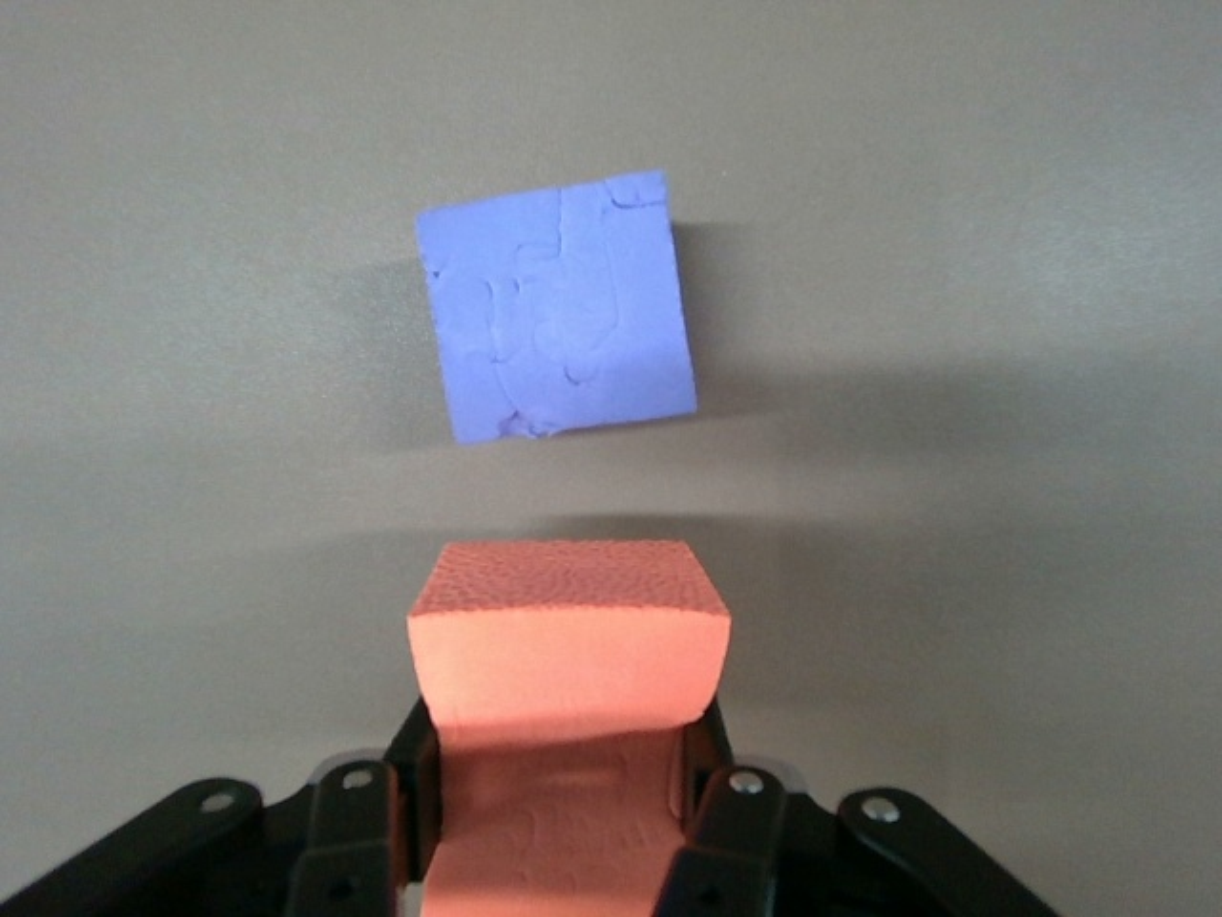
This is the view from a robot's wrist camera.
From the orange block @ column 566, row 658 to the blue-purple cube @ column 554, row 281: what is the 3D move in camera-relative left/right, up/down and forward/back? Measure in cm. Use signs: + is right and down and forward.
(-0.6, -7.8, 4.9)
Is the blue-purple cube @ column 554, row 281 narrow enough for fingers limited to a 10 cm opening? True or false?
True
